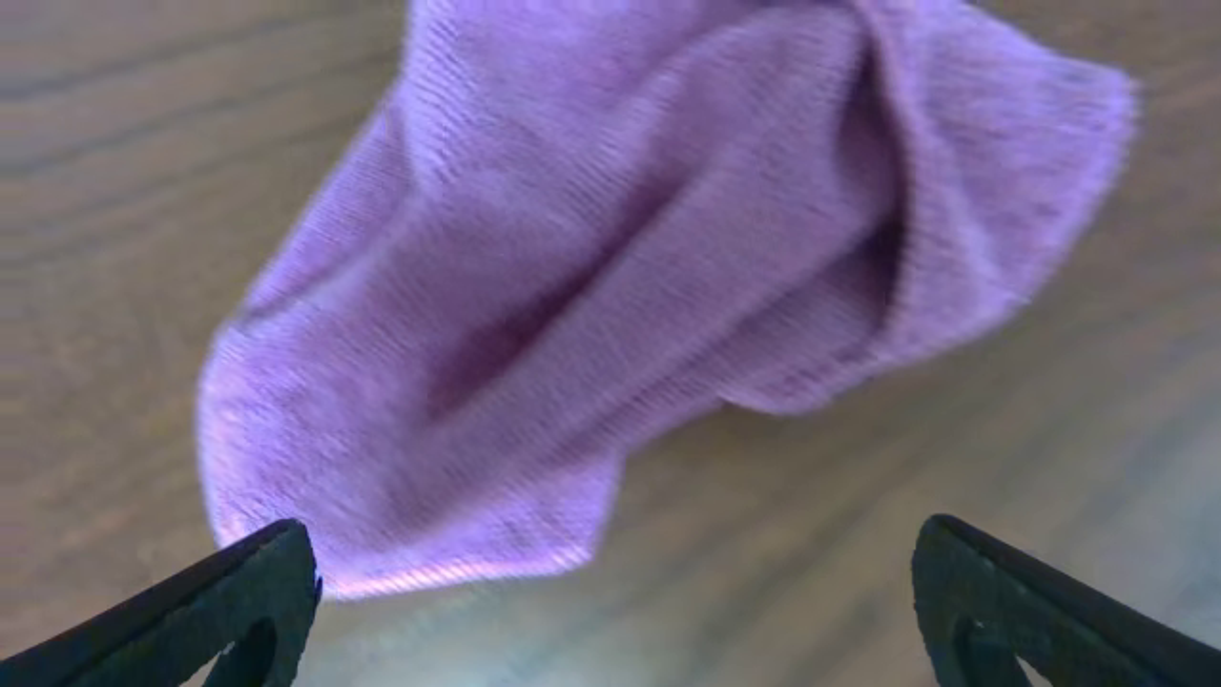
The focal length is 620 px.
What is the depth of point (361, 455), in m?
0.13
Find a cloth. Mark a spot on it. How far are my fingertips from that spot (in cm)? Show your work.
Where the fingertips would meet: pixel (603, 568), depth ≈ 9.5 cm
Cloth: pixel (649, 268), depth ≈ 11.5 cm
Forward = object depth − fingertip depth = 11.5 − 9.5 = 2.0 cm
Right of the fingertips ≈ 0.8 cm
Down from the fingertips ≈ -4.8 cm
Total distance = √(forward² + right² + down²) = √(2.0² + 0.8² + (-4.8)²) = 5.3 cm
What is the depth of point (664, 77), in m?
0.12
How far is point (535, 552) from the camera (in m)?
0.14
